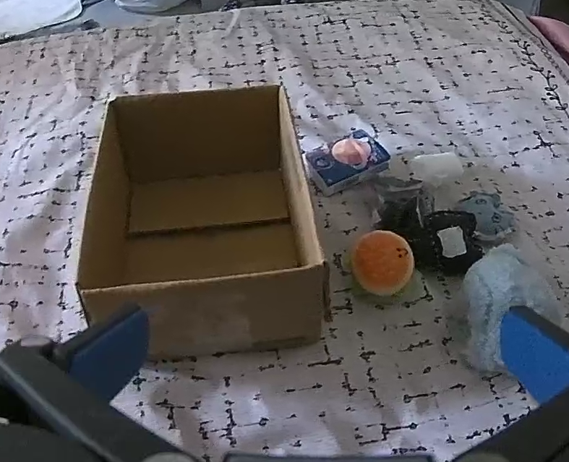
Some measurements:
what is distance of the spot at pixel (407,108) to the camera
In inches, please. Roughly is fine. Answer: 24 inches.
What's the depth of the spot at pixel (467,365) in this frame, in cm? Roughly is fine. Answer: 39 centimeters.
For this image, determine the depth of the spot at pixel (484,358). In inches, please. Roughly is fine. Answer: 14 inches.
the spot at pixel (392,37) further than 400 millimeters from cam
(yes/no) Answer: Yes.
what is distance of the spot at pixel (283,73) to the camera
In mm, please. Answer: 643 millimeters.
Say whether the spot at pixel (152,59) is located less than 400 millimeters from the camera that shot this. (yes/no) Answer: No.
